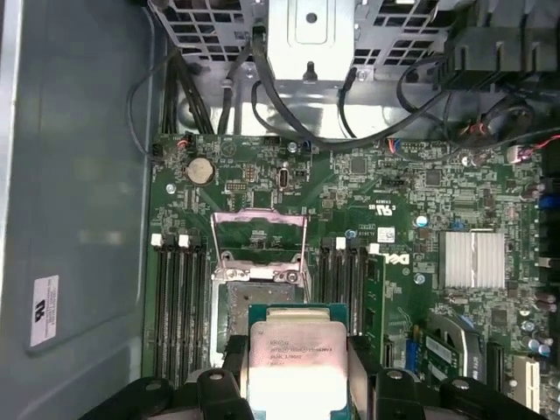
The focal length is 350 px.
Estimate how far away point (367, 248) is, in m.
0.253
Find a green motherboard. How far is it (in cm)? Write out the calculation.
Pixel: (388, 220)
Edges: (148, 259), (535, 262)
Span in pixels = √((535 - 148)² + (262 - 259)²) = 387 px
Physical span ≈ 29.8 cm
Depth = focal length × physical span / span in pixels = 350 × 29.8 / 387 = 27.0 cm
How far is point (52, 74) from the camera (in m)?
0.152
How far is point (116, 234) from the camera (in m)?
0.227
